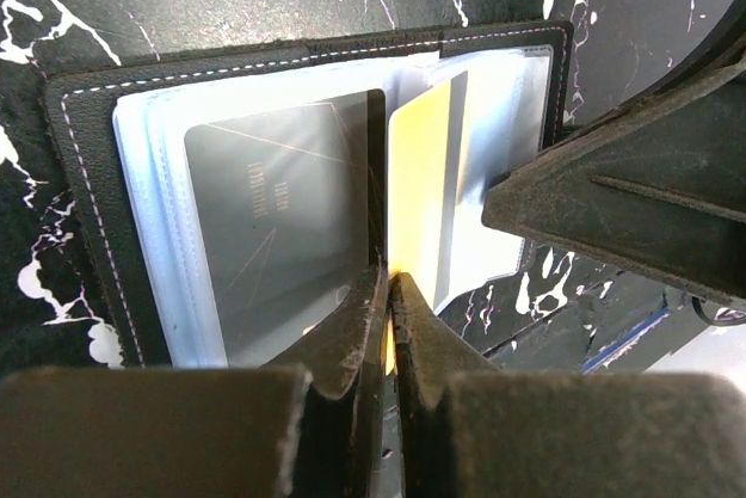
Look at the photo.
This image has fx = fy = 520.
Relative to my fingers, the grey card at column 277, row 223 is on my left.
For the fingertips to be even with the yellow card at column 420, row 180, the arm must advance 0.028 m.
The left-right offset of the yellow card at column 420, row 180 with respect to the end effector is 0.010 m right.
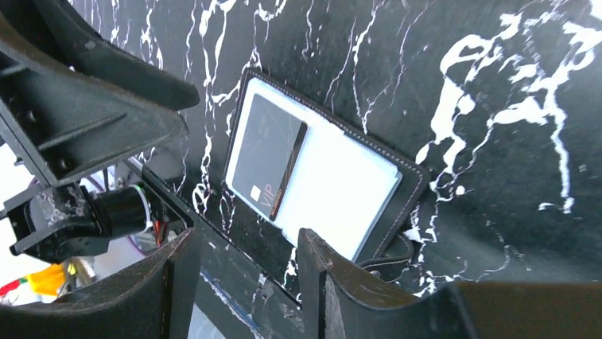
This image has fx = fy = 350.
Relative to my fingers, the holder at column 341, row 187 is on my right.
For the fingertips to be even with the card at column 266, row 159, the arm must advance 0.105 m.
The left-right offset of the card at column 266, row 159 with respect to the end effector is 0.010 m right.
